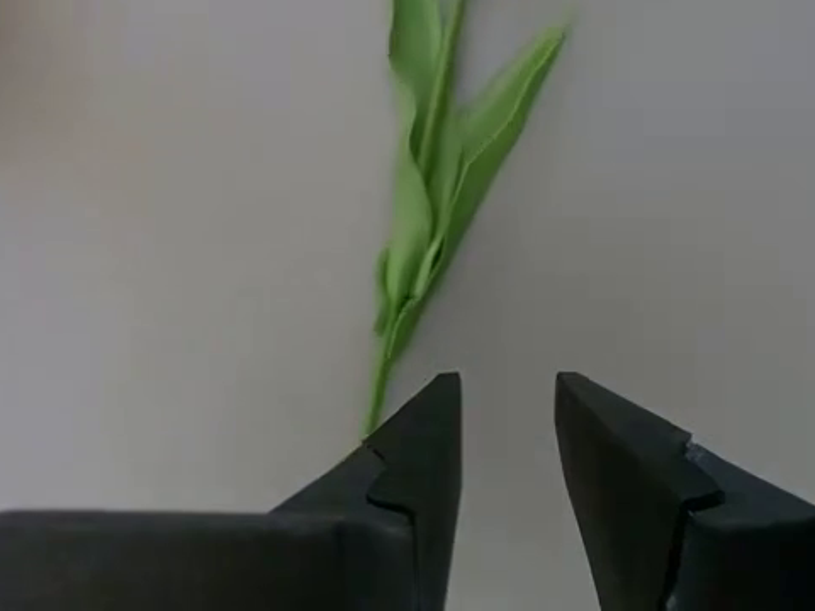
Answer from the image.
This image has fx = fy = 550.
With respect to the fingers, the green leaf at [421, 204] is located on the left.
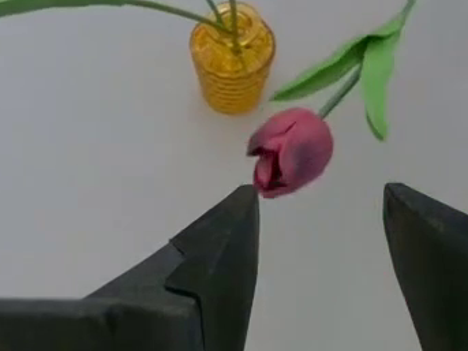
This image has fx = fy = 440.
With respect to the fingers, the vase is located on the left.
